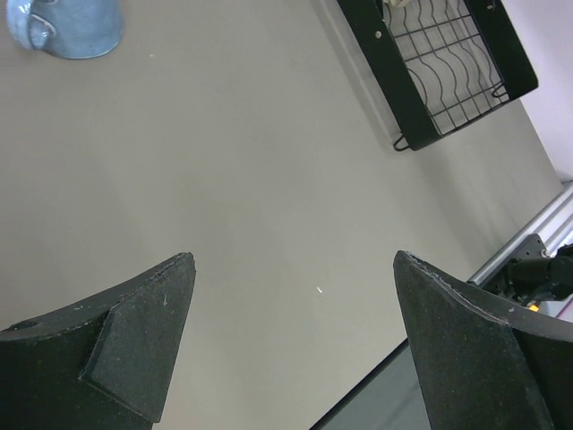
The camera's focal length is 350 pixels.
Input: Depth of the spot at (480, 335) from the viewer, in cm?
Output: approximately 8.0 cm
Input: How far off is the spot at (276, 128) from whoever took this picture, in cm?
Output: approximately 41.7 cm
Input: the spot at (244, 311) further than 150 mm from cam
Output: yes
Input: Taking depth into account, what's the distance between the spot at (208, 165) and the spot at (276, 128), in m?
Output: approximately 0.097 m
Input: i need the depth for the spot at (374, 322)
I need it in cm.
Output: approximately 42.9 cm
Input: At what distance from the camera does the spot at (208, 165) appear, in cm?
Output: approximately 37.4 cm
